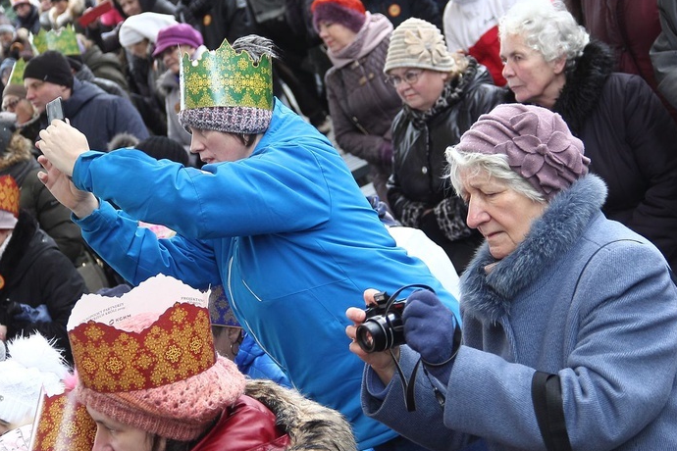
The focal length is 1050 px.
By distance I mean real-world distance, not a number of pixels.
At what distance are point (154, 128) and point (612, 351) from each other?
765 centimetres

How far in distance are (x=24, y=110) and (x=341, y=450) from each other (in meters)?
7.10

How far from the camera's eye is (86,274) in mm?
6728

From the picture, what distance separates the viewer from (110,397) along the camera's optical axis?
8.61 feet

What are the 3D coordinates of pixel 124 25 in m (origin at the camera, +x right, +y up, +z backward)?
(-1.84, 1.71, -9.04)

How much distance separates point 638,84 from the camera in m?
4.76

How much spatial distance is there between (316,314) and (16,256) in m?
2.86

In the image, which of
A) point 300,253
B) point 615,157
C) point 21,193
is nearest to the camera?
point 300,253

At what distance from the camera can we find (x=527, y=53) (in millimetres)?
4756

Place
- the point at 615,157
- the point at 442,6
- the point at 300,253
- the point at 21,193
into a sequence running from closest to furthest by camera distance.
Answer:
1. the point at 300,253
2. the point at 615,157
3. the point at 21,193
4. the point at 442,6

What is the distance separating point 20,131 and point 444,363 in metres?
6.24

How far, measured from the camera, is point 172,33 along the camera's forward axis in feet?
25.9

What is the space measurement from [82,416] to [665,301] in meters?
1.55

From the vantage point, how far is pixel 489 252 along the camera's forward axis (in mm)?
2828

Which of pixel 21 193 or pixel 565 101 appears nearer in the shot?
pixel 565 101

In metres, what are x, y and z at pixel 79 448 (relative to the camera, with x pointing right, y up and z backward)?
(-0.70, -0.60, -2.84)

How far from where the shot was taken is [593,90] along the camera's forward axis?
4718mm

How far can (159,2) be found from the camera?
10345 millimetres

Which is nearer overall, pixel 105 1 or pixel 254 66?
pixel 254 66

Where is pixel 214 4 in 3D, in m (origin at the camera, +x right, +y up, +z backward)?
(-1.10, 1.96, -9.31)

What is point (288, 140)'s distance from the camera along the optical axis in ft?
11.3

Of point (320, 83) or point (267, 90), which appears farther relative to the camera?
point (320, 83)

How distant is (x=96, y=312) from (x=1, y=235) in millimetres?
3250
